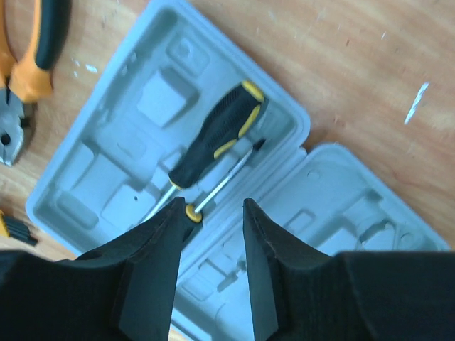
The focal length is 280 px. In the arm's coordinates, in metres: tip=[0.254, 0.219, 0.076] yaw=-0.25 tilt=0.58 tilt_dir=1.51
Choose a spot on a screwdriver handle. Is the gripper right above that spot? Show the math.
Screwdriver handle: pixel (232, 116)
Spot straight below the gripper: (223, 179)
Offset right in the picture ≈ 0.007 m
Offset up in the picture ≈ 0.043 m
Picture right, in the arm's axes = (cos(yaw), sin(yaw)) = (cos(-0.25), sin(-0.25)) = (0.969, -0.247)
Picture up, in the arm's axes = (-sin(yaw), cos(yaw)) = (0.247, 0.969)
Move = offset right × picture right + offset up × picture up = 0.007 × (0.969, -0.247) + 0.043 × (0.247, 0.969) = (0.017, 0.040) m
Goal = tip + move = (0.254, 0.219) + (0.017, 0.040) = (0.271, 0.259) m
Distance to move = √(0.017² + 0.040²) = 0.043 m
Lined up (within 0.02 m)? 0.043 ≥ 0.02, so no
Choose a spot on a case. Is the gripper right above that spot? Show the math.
Case: pixel (174, 65)
Spot straight below the gripper: (223, 179)
Offset right in the picture ≈ -0.034 m
Offset up in the picture ≈ 0.074 m
Picture right, in the arm's axes = (cos(yaw), sin(yaw)) = (cos(-0.25), sin(-0.25)) = (0.969, -0.247)
Picture up, in the arm's axes = (-sin(yaw), cos(yaw)) = (0.247, 0.969)
Move = offset right × picture right + offset up × picture up = -0.034 × (0.969, -0.247) + 0.074 × (0.247, 0.969) = (-0.015, 0.080) m
Goal = tip + move = (0.254, 0.219) + (-0.015, 0.080) = (0.239, 0.299) m
Distance to move = √((-0.015)² + 0.080²) = 0.081 m
Lined up (within 0.02 m)? 0.081 ≥ 0.02, so no
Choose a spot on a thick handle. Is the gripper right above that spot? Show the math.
Thick handle: pixel (30, 74)
Spot straight below the gripper: (223, 179)
Offset right in the picture ≈ -0.130 m
Offset up in the picture ≈ 0.068 m
Picture right, in the arm's axes = (cos(yaw), sin(yaw)) = (cos(-0.25), sin(-0.25)) = (0.969, -0.247)
Picture up, in the arm's axes = (-sin(yaw), cos(yaw)) = (0.247, 0.969)
Move = offset right × picture right + offset up × picture up = -0.130 × (0.969, -0.247) + 0.068 × (0.247, 0.969) = (-0.109, 0.098) m
Goal = tip + move = (0.254, 0.219) + (-0.109, 0.098) = (0.145, 0.317) m
Distance to move = √((-0.109)² + 0.098²) = 0.147 m
Lined up (within 0.02 m)? 0.147 ≥ 0.02, so no
